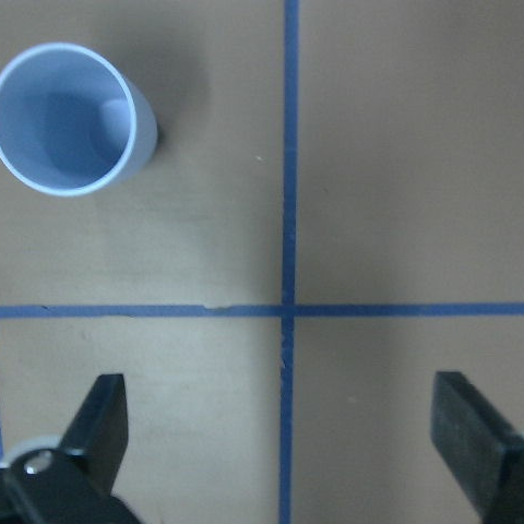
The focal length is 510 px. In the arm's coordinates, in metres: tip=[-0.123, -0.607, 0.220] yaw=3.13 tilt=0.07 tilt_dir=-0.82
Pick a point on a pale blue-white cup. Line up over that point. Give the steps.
Pale blue-white cup: pixel (73, 128)
Going straight down, the gripper lands at: (278, 266)
Offset right in the image ≈ -0.138 m
Offset up in the image ≈ 0.100 m
Image right, in the arm's axes = (cos(yaw), sin(yaw)) = (cos(3.13), sin(3.13)) = (-1.000, 0.012)
Image up, in the arm's axes = (-sin(yaw), cos(yaw)) = (-0.012, -1.000)
Move = offset right * image right + offset up * image up = -0.138 * (-1.000, 0.012) + 0.100 * (-0.012, -1.000) = (0.137, -0.102) m
Target = tip + move = (-0.123, -0.607) + (0.137, -0.102) = (0.014, -0.709) m
Length of the move = sqrt(0.137^2 + (-0.102)^2) = 0.171 m
Lined up before moving (within 0.02 m)? 0.171 >= 0.02, so no
